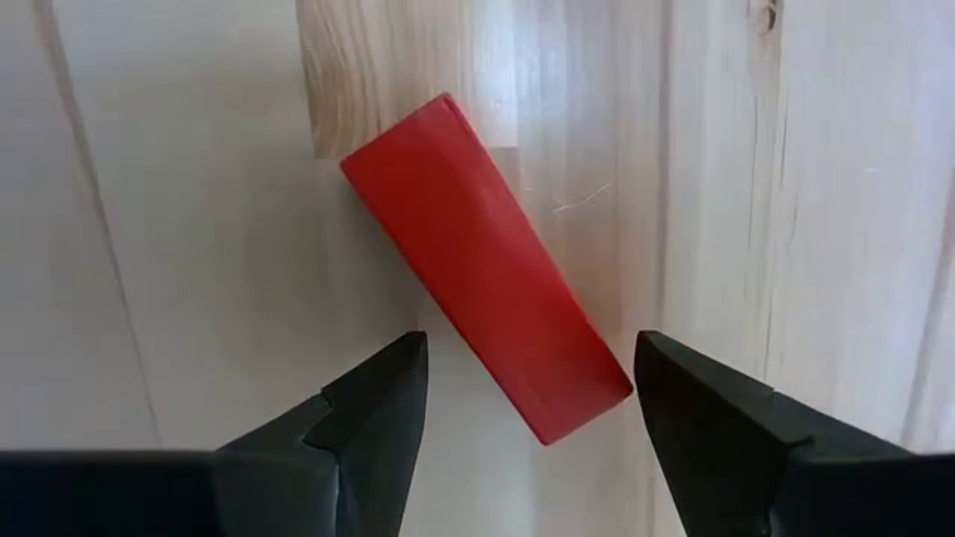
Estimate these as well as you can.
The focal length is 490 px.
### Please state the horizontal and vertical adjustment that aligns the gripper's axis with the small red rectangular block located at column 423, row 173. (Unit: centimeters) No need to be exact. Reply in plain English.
Go 2 centimetres left and 4 centimetres up.

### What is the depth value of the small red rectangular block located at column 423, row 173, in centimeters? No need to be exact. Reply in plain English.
Roughly 9 centimetres from the viewpoint.

